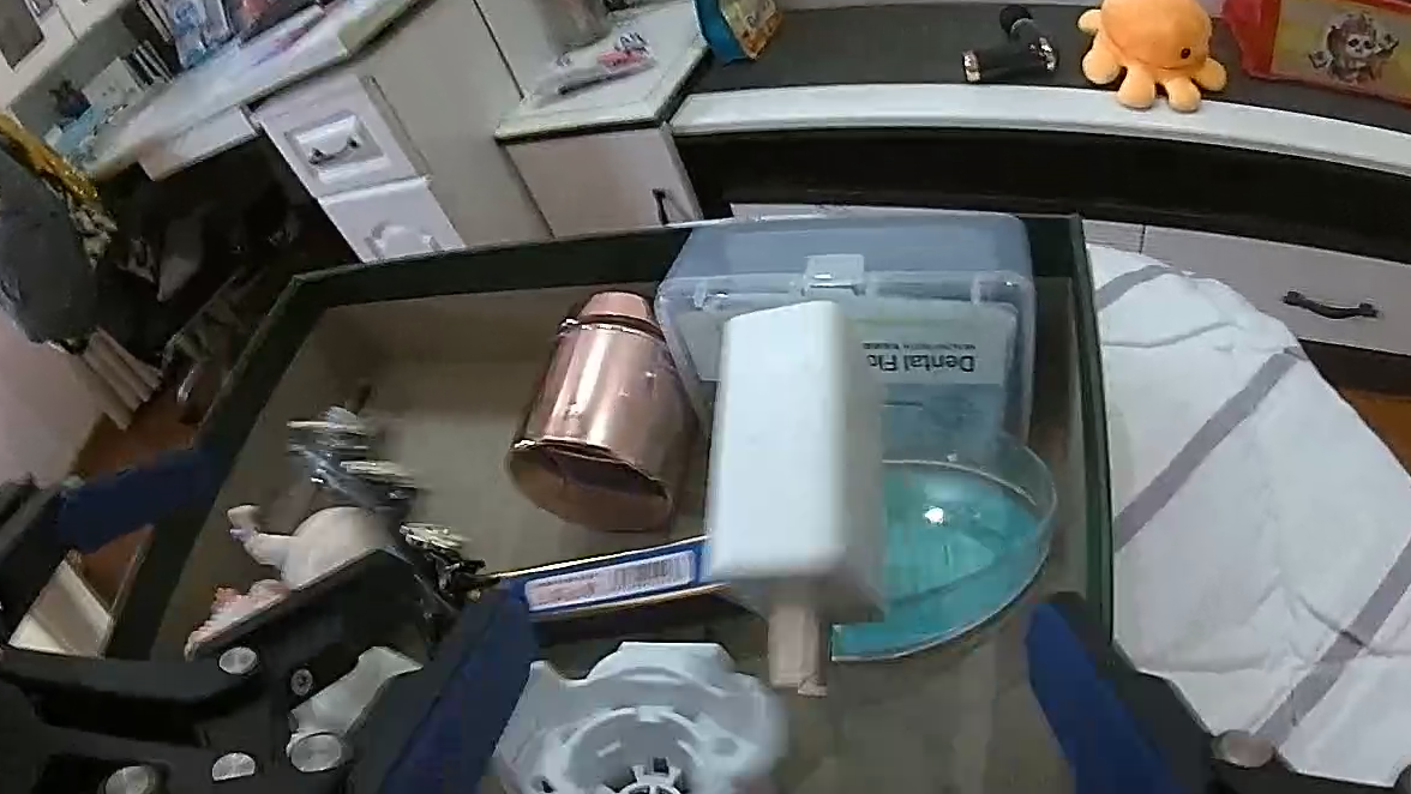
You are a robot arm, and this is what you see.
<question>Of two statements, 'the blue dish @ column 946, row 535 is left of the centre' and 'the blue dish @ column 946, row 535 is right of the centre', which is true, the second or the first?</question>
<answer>The second</answer>
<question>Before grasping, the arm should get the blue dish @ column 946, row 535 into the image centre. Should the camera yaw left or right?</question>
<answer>Right</answer>
